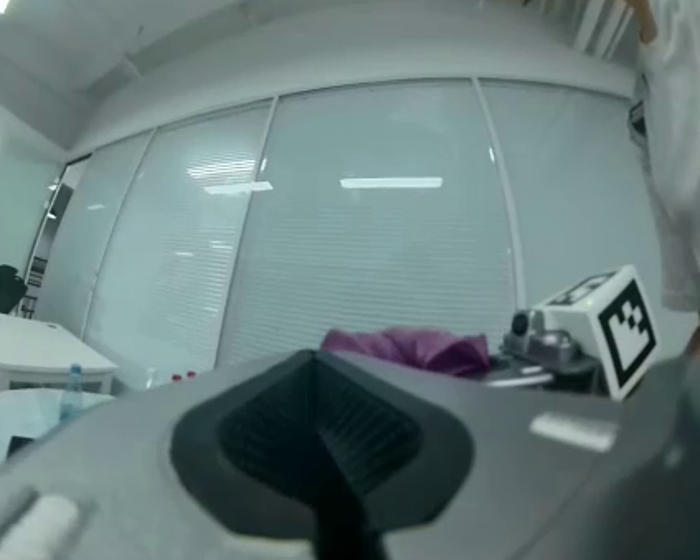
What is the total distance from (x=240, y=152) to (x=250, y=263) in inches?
25.92

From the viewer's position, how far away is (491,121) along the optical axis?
0.962 meters

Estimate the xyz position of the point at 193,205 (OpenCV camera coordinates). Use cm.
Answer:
(-83.7, -38.2, 112.9)

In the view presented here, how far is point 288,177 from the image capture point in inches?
42.03

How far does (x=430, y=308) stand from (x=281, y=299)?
554mm

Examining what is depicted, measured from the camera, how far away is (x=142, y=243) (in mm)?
1141

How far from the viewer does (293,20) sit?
1.322m

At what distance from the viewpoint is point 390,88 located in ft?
3.549

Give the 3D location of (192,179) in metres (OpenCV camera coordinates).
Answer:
(-0.905, -0.564, 1.169)

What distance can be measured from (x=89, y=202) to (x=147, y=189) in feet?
2.854

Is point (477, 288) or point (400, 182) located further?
point (400, 182)

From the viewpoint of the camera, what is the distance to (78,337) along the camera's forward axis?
3.610ft

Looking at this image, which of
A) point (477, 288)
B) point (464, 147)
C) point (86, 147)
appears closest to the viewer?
point (477, 288)

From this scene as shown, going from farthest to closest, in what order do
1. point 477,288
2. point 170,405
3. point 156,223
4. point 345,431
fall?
point 156,223, point 477,288, point 345,431, point 170,405

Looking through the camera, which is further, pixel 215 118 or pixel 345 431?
pixel 215 118

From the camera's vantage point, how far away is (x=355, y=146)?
1.045m

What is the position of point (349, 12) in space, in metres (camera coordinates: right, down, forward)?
(0.102, -1.996, 1.246)

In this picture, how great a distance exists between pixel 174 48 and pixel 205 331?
277.9 cm

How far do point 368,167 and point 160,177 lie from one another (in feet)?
4.391

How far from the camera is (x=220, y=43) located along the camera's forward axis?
1422 mm

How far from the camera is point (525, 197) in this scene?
89.7 cm

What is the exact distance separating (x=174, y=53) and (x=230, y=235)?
2.423 m
